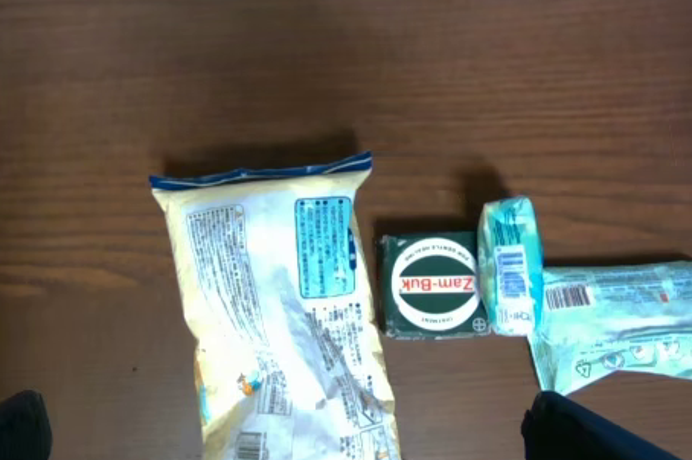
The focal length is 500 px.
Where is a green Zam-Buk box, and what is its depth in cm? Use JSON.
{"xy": [429, 281], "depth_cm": 29.7}
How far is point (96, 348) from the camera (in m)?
0.319
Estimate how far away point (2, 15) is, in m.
0.344
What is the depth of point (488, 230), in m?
0.279
